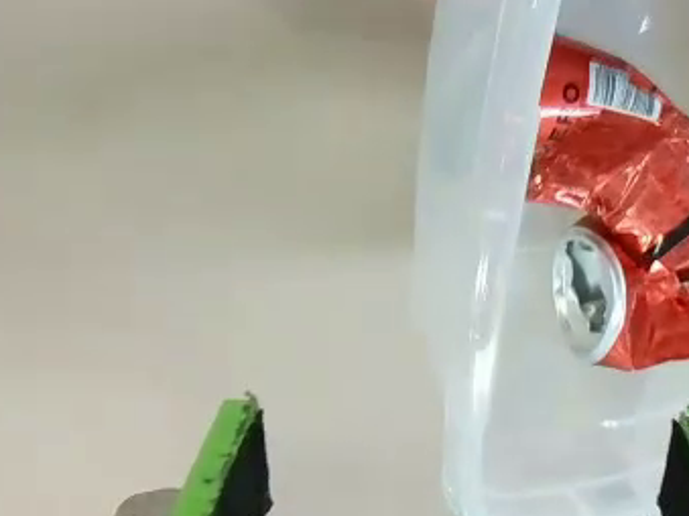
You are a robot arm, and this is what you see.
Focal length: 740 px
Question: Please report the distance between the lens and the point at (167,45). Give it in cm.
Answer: 32cm

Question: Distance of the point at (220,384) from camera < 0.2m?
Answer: no

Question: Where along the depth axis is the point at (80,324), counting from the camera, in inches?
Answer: 14in

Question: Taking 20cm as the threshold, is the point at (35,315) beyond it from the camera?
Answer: yes

